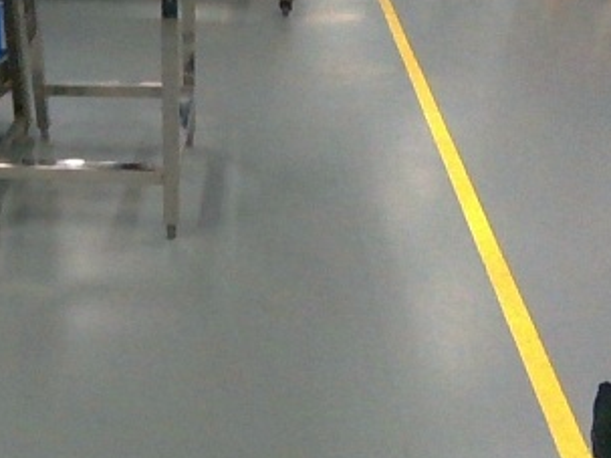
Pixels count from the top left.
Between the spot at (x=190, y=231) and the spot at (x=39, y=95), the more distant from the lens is the spot at (x=39, y=95).
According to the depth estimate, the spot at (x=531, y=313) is 6 feet from the camera.
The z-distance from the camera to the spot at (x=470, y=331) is 6 feet.
